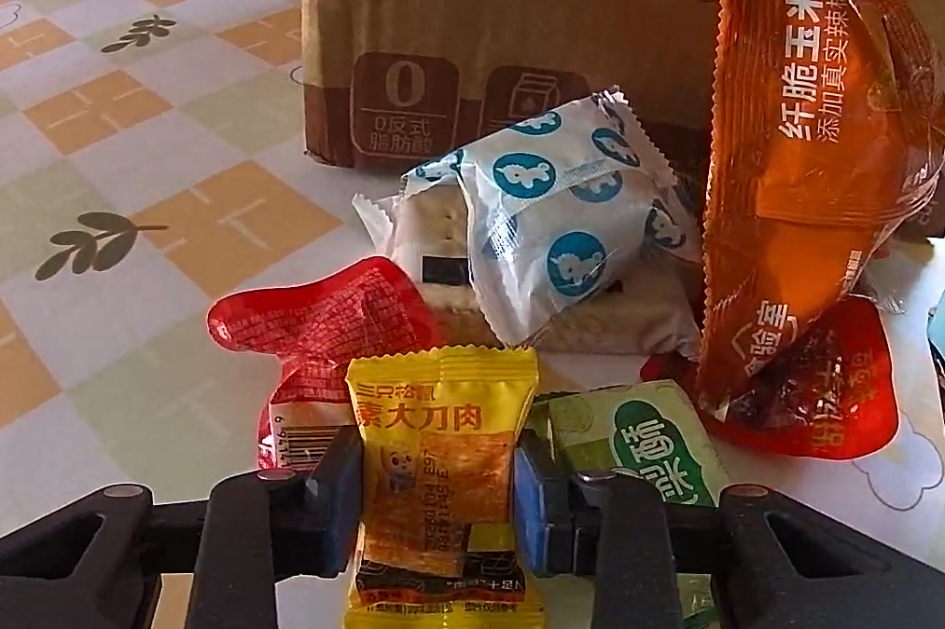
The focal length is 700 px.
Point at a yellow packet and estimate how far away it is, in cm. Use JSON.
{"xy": [437, 416], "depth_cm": 13.4}
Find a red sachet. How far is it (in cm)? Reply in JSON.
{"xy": [318, 327], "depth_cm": 18.1}
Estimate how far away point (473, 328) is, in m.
0.19
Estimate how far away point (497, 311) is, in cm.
17.4
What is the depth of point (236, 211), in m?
0.24
